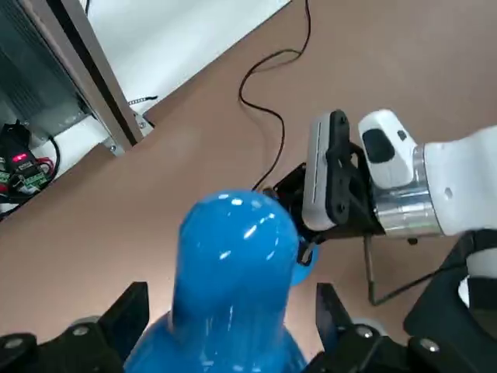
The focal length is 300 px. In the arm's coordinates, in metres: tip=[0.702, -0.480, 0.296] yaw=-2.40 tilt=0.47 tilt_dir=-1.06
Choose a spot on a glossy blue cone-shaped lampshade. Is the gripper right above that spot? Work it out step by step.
Glossy blue cone-shaped lampshade: pixel (223, 326)
Spot straight below the gripper: (233, 288)
Error right in the picture ≈ -0.005 m
Error up in the picture ≈ -0.016 m
Picture right, in the arm's axes = (cos(yaw), sin(yaw)) = (cos(-2.40), sin(-2.40)) = (-0.737, -0.675)
Picture up, in the arm's axes = (-sin(yaw), cos(yaw)) = (0.675, -0.737)
Move = error right × picture right + error up × picture up = -0.005 × (-0.737, -0.675) + (-0.016) × (0.675, -0.737) = (-0.007, 0.015) m
Target = tip + move = (0.702, -0.480) + (-0.007, 0.015) = (0.695, -0.465) m
Length of the move = √((-0.007)² + 0.015²) = 0.017 m
Lined up (within 0.02 m)? 0.017 < 0.02, so yes
